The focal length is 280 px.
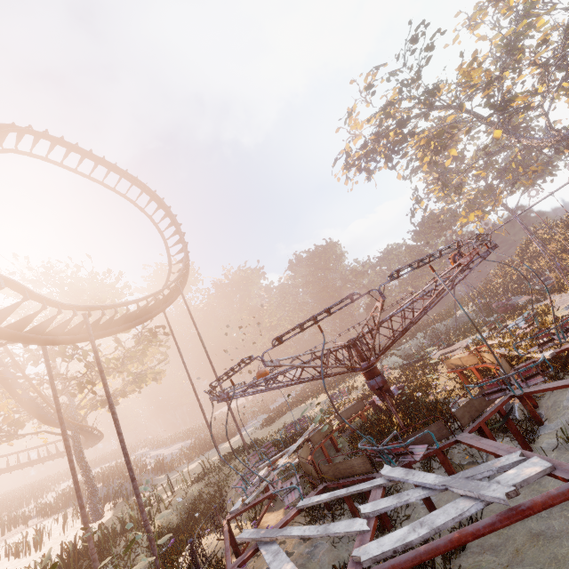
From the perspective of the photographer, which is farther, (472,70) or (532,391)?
(472,70)

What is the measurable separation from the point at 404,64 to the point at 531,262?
2553 cm

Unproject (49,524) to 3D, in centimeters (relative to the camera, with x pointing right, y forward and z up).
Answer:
(-1793, 2169, -1826)

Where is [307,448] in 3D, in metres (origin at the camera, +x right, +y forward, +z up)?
(0.80, 9.99, -5.76)

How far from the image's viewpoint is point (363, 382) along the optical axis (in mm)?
21625

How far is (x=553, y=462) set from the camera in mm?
3830

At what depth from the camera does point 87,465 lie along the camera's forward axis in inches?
822

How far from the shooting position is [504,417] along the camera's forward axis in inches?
241

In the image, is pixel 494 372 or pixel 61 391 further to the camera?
pixel 61 391

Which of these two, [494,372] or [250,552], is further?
[494,372]

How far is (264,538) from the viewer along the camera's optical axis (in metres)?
5.52

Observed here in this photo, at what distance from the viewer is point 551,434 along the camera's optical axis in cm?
615

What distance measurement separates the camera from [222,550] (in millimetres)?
9023

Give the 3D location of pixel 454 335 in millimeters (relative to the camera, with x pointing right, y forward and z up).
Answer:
(14428, 24109, -4332)

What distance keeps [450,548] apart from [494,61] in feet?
137

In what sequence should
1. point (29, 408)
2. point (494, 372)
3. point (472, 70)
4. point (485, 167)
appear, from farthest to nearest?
point (485, 167) > point (472, 70) > point (29, 408) > point (494, 372)

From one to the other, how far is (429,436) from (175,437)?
48300 mm

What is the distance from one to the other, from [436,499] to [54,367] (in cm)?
2080

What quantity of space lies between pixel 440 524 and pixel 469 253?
4793mm

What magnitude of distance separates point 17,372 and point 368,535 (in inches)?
905

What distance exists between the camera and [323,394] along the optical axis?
86.6 ft

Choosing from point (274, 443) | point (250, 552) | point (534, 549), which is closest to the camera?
point (534, 549)

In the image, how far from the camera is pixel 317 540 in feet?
21.5
